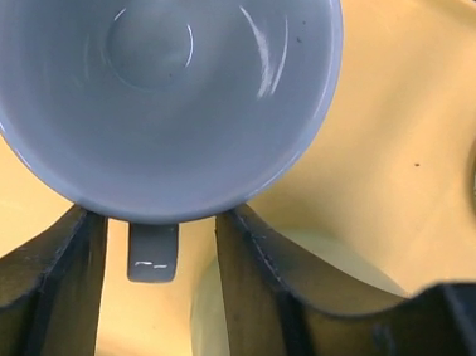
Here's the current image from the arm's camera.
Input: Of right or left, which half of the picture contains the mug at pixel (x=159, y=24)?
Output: left
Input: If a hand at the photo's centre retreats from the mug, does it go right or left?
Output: right
